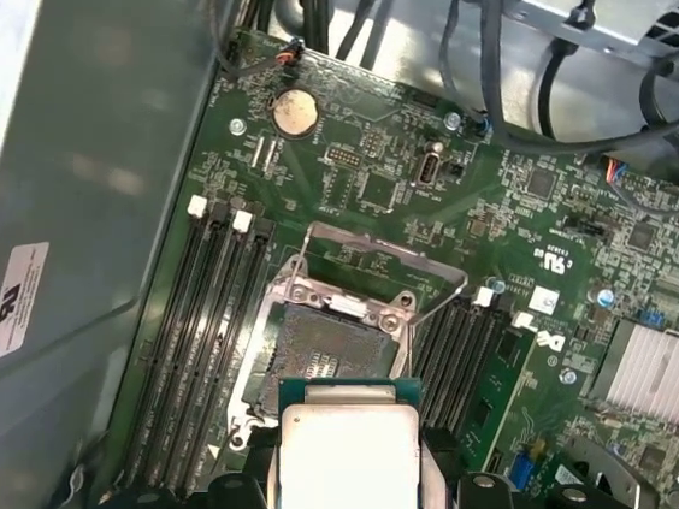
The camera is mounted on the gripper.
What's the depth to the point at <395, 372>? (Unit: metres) The point at <395, 372> sits about 0.237 m away.
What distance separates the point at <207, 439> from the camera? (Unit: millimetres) The point at <207, 439> sits about 236 mm away.
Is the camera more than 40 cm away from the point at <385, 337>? No
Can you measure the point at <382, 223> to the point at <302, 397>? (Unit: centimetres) 11.1 cm or so.
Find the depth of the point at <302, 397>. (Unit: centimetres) The depth is 14.3 cm.
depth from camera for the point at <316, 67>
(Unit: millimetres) The camera is 223 mm from the point at <316, 67>.
